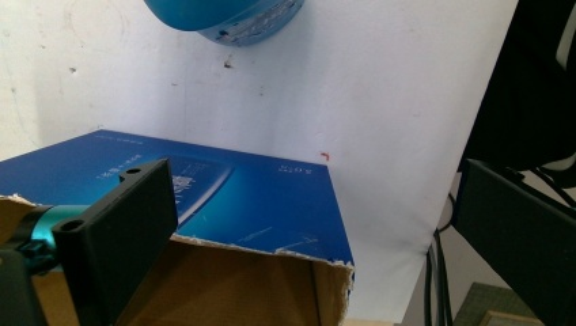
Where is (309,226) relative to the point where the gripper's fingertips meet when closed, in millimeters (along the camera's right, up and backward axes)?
(4, -34, -82)

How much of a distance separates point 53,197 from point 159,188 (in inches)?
5.34

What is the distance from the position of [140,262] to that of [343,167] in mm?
263

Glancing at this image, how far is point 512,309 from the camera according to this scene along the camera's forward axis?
121.1cm

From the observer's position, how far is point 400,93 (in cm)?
29.3

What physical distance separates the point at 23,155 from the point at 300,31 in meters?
0.249

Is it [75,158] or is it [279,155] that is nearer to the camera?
[75,158]

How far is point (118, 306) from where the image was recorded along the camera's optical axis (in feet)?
0.220

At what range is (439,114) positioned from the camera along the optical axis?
30.0 centimetres

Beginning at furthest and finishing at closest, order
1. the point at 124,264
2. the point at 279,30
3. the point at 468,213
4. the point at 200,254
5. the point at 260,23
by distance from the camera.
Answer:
the point at 200,254 → the point at 279,30 → the point at 260,23 → the point at 468,213 → the point at 124,264

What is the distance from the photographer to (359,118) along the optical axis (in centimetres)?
30.2

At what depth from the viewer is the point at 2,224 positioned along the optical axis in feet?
0.731

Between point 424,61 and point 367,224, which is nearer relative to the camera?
point 424,61

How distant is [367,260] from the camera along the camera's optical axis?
360 mm

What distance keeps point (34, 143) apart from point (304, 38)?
309 millimetres

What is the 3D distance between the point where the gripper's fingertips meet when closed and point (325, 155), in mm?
205

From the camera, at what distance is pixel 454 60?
283 mm

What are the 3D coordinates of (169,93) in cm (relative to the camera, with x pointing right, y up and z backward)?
(-12.0, 7.1, -29.6)

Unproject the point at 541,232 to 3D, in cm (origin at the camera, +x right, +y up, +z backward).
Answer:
(6.0, -1.6, -6.9)

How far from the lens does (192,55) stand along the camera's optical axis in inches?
11.18

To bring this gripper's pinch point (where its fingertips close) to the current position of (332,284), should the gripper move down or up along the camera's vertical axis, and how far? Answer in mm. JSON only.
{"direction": "down", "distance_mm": 81}

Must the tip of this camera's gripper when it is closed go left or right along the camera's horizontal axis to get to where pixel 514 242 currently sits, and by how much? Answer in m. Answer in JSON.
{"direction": "right", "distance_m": 0.050}

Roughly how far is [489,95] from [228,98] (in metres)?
0.329

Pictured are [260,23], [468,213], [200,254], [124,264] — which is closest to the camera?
[124,264]

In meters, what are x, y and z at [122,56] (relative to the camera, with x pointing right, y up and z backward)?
(-0.161, 0.104, -0.285)

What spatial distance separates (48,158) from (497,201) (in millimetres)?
280

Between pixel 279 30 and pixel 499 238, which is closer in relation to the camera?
pixel 499 238
